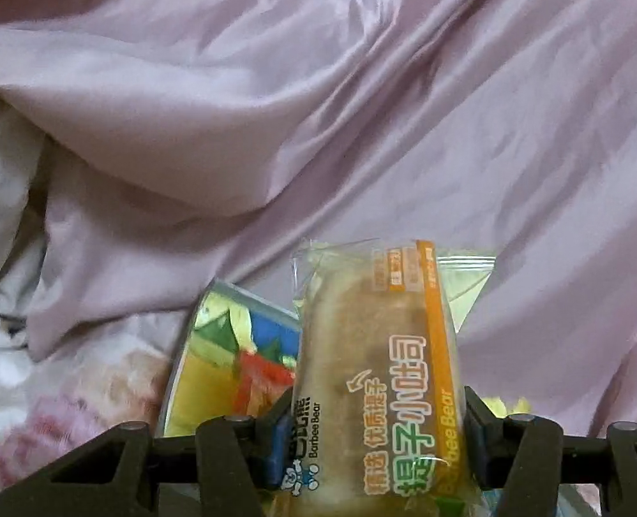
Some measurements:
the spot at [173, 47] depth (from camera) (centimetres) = 33.0
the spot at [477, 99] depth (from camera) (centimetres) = 50.3
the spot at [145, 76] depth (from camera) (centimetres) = 23.0
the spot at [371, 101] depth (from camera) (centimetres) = 37.8
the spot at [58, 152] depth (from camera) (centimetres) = 25.3
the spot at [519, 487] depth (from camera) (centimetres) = 6.7
